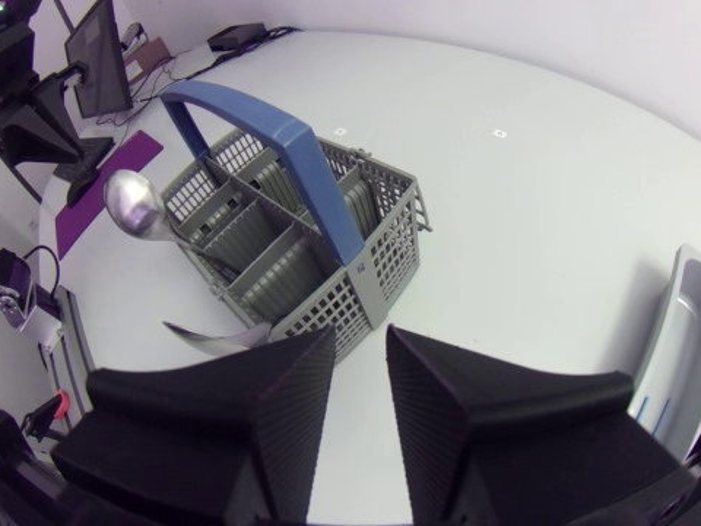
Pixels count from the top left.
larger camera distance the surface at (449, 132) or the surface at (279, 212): The surface at (449, 132).
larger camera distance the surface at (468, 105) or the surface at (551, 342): The surface at (468, 105).
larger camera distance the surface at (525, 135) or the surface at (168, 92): The surface at (525, 135).
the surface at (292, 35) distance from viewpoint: 831 mm.
